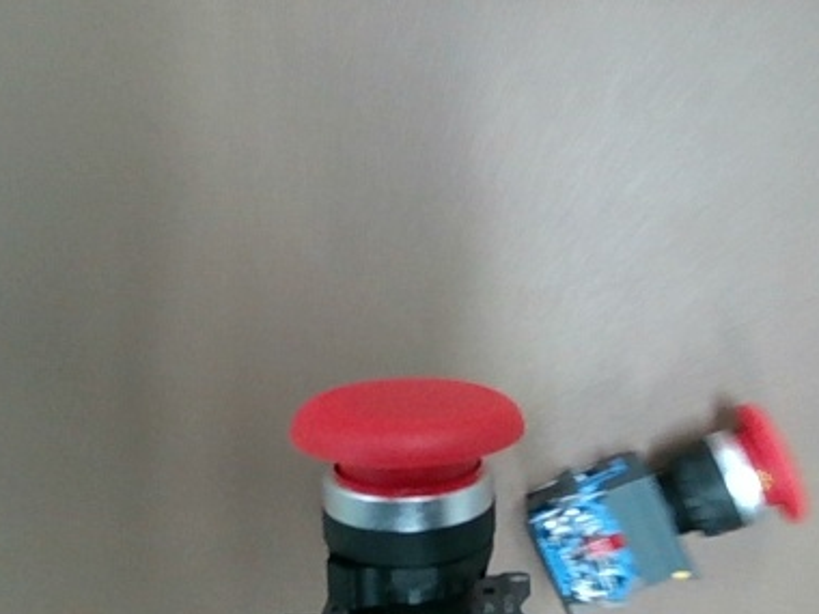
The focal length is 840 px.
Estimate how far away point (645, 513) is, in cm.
23.9
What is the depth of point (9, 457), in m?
0.269
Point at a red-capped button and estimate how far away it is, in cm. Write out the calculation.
Pixel: (757, 436)
Endpoints: (745, 406), (798, 519)
Size in pixels = √((798 - 745)² + (519 - 406)²) = 125 px
True size ≈ 3.5 cm
Distance = focal length · true size / size in pixels = 840 · 3.5 / 125 = 23.5 cm
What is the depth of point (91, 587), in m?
0.274
